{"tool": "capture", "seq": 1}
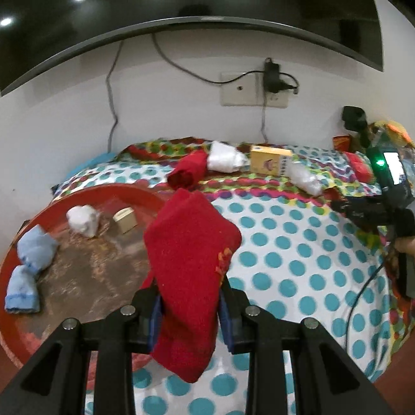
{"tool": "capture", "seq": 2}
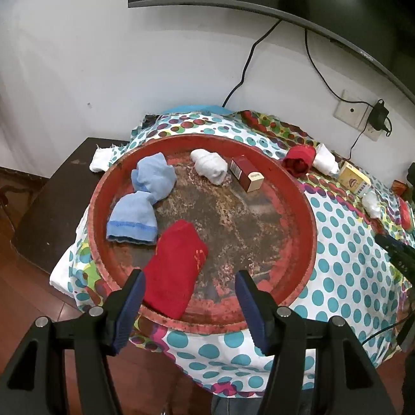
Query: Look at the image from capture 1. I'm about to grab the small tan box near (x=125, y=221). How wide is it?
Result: From the image, the width of the small tan box near (x=125, y=221) is estimated at 3.1 centimetres.
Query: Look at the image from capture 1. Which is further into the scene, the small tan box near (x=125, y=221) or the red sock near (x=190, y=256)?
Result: Of the small tan box near (x=125, y=221) and the red sock near (x=190, y=256), the more remote from the camera is the small tan box.
